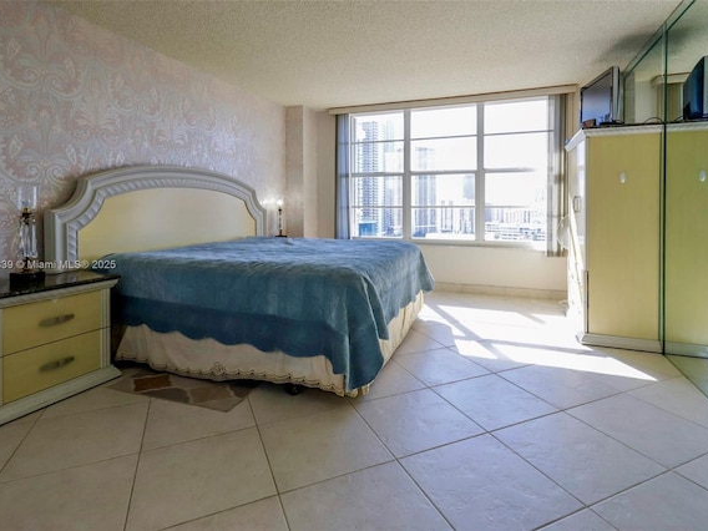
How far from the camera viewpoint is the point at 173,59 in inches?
141

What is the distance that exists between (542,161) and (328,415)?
4163 millimetres

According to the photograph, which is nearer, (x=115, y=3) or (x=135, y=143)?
(x=115, y=3)

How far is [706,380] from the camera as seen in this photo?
7.35 ft

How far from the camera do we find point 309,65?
3.78m

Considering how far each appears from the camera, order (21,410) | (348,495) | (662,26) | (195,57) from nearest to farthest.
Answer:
(348,495) < (21,410) < (662,26) < (195,57)

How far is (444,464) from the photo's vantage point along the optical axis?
1.58m

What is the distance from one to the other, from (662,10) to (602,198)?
1.33 m

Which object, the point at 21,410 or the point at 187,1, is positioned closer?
the point at 21,410

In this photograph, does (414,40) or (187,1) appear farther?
(414,40)

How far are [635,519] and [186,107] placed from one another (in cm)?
415

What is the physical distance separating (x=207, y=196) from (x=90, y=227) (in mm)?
1263

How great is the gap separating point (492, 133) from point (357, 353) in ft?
13.1

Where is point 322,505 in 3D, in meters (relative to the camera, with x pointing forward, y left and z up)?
(1.35, 0.11, -0.81)

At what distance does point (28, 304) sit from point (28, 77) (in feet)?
4.83

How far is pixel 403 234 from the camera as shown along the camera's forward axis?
5.49 m

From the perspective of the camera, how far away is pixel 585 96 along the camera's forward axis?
3.74 metres

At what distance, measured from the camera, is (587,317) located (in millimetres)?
3068

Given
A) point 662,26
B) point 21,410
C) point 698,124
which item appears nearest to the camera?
point 21,410

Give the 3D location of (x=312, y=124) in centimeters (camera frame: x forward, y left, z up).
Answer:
(554, 58, 196)

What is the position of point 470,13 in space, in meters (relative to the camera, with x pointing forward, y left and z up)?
(2.80, -0.82, 1.77)

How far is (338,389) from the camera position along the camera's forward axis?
2096 millimetres

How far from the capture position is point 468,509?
1.34 metres
